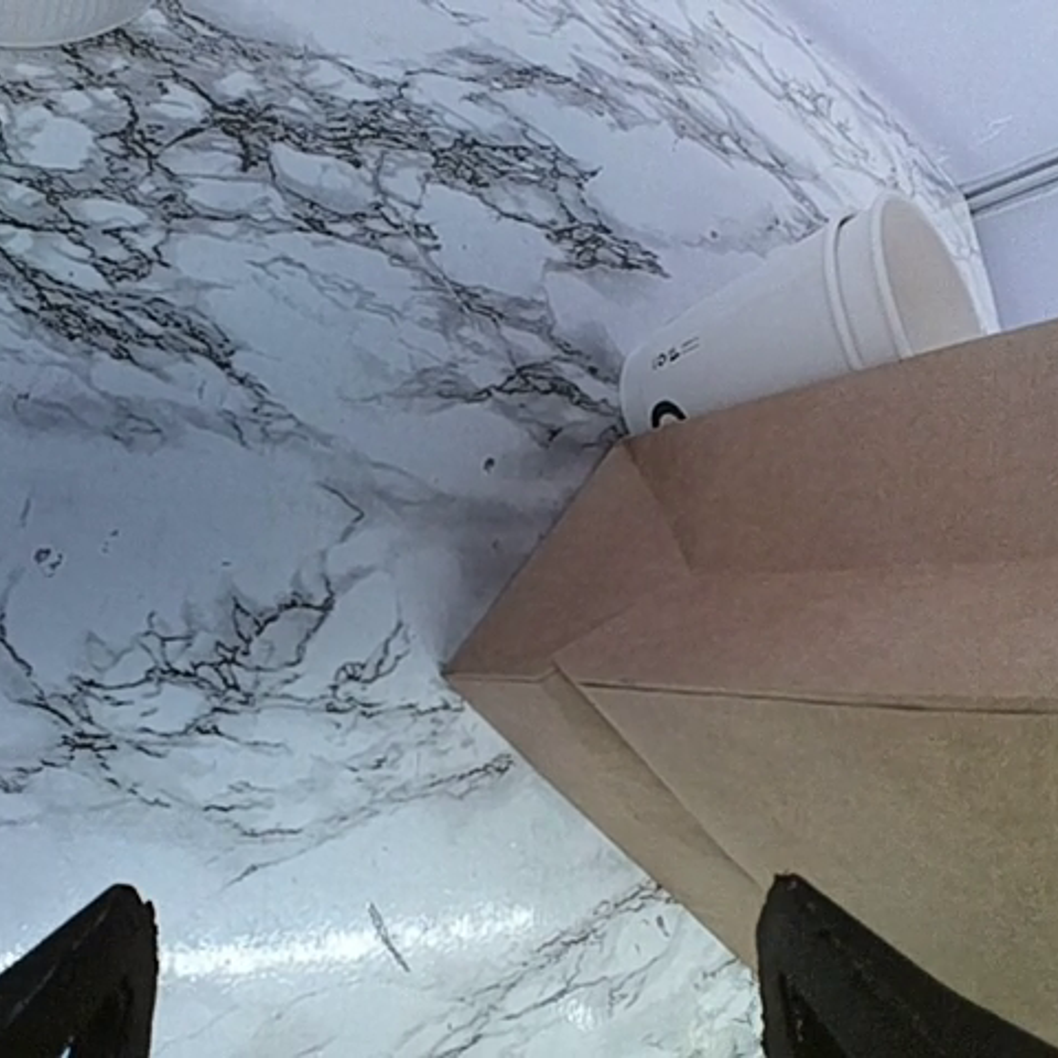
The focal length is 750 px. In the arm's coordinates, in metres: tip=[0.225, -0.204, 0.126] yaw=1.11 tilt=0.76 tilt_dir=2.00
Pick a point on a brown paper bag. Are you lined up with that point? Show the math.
Brown paper bag: at (818, 640)
Spot straight below the gripper: (236, 788)
Gap right in the image ~ 0.090 m
Gap up in the image ~ 0.038 m
Image right, in the arm's axes = (cos(yaw), sin(yaw)) = (cos(1.11), sin(1.11)) = (0.445, 0.896)
Image up, in the arm's axes = (-sin(yaw), cos(yaw)) = (-0.896, 0.445)
Move = gap right * image right + gap up * image up = 0.090 * (0.445, 0.896) + 0.038 * (-0.896, 0.445) = (0.006, 0.098) m
Goal = tip + move = (0.225, -0.204) + (0.006, 0.098) = (0.231, -0.106) m
Distance to move = sqrt(0.006**2 + 0.098**2) = 0.098 m
Lined up (within 0.02 m)? 0.098 >= 0.02, so no
